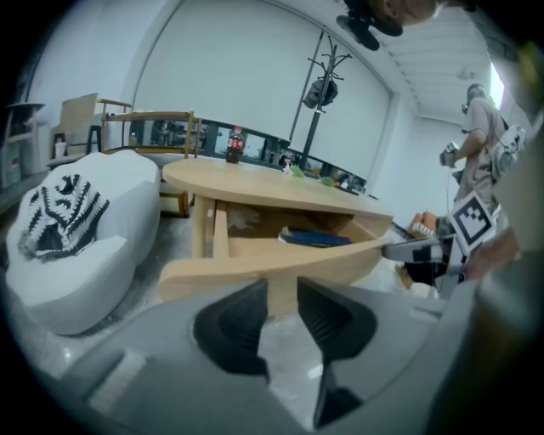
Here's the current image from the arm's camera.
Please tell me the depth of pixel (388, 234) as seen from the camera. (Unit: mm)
About 1665mm from the camera.

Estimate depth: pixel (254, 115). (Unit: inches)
Approximately 42in.

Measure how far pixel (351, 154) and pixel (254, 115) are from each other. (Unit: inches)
About 58in, straight-line.

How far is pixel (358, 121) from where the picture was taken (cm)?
About 144cm.

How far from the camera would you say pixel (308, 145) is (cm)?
91cm.

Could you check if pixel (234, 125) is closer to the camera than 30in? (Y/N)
N

